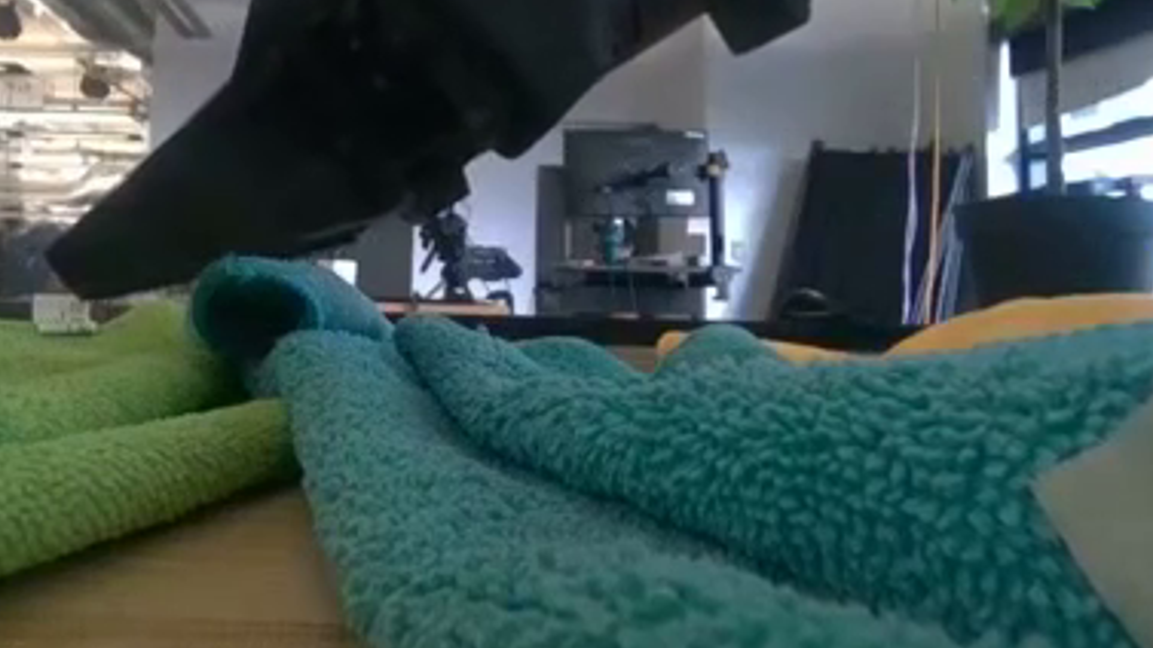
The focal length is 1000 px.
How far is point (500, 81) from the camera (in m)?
0.175
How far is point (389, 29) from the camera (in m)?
0.200
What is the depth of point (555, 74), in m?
0.178
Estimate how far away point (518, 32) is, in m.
0.177
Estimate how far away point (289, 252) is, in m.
0.273
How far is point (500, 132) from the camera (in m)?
0.176
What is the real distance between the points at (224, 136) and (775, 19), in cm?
16.4
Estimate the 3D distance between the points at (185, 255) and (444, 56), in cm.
8.5
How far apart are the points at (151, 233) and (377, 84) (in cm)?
6.1
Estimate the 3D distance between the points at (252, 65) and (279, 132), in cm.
1.7
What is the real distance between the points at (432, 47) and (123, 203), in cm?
8.9
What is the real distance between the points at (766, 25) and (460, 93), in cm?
15.7
